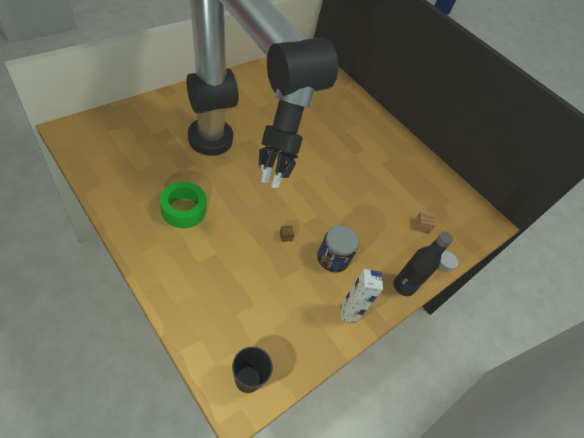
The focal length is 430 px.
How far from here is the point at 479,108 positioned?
1242 millimetres

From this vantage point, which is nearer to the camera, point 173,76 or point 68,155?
point 68,155

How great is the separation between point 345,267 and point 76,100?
89.3 centimetres

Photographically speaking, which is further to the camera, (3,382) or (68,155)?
(3,382)

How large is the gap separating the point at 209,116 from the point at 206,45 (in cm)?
19.8

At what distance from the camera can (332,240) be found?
1.03 metres

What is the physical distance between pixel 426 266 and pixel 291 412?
81.2 centimetres

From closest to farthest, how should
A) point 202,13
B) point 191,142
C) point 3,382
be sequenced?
1. point 202,13
2. point 191,142
3. point 3,382

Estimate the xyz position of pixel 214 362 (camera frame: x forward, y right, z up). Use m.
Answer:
(0.916, -0.166, -0.307)

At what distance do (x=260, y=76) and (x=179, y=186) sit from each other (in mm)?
595

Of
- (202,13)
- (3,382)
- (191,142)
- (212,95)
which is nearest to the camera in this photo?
(202,13)

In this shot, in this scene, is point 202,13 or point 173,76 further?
point 173,76

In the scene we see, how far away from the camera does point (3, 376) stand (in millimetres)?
1382

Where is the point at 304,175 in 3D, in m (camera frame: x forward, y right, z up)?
(1.271, 0.036, 0.127)

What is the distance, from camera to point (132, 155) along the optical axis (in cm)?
120.1

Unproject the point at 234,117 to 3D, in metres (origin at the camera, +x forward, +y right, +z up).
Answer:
(1.361, -0.180, 0.320)

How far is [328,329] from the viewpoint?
1.01 metres

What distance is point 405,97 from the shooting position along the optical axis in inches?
56.38

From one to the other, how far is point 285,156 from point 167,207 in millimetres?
352

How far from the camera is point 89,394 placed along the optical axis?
139.9cm

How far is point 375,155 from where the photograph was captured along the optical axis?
137.6 centimetres

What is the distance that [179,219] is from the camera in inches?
41.70

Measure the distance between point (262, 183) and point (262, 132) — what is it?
0.21 m
